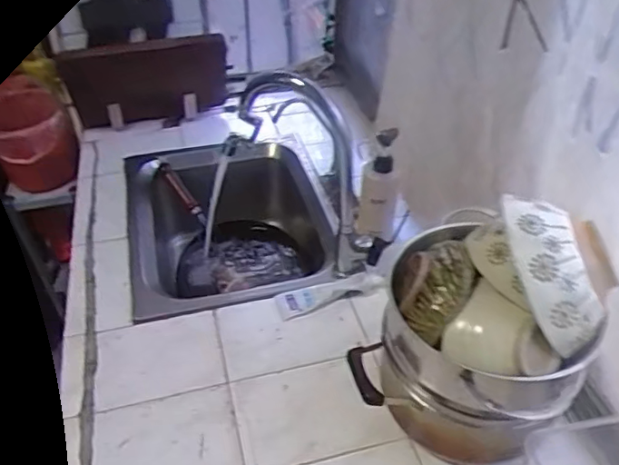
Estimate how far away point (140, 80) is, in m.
1.222
